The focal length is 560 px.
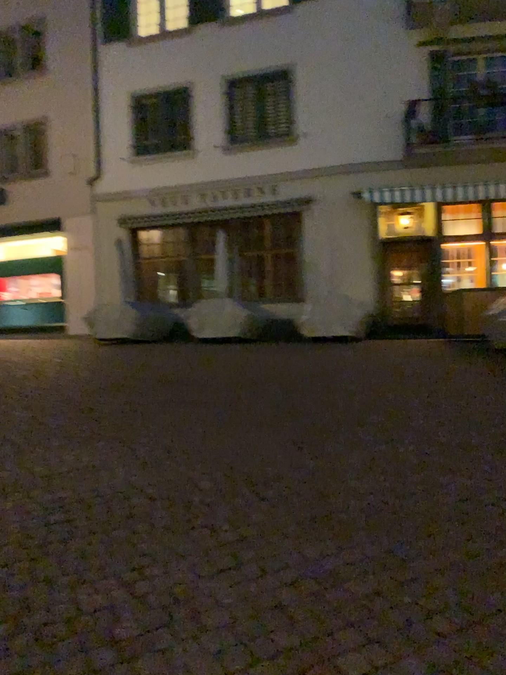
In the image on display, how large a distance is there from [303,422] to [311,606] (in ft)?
8.68

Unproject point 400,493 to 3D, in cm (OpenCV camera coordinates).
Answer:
(83, 91, 313)

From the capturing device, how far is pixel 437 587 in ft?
7.18

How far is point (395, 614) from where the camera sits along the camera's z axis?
2.04 metres

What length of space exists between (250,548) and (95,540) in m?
0.75

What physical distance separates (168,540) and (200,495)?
556mm

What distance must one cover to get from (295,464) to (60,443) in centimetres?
190

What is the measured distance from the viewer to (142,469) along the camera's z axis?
3688 mm

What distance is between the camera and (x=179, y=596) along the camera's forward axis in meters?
2.20

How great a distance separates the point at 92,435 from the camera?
4.57 meters

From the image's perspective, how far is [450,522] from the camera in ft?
9.02

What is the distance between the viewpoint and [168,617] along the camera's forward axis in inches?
81.3

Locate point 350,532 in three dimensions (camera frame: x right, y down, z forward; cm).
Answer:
(47, 97, 268)

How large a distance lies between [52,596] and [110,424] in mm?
2679

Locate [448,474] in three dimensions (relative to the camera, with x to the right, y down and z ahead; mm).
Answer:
(1190, 876, 3404)

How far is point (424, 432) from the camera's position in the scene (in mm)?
4309

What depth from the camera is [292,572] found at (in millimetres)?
2350
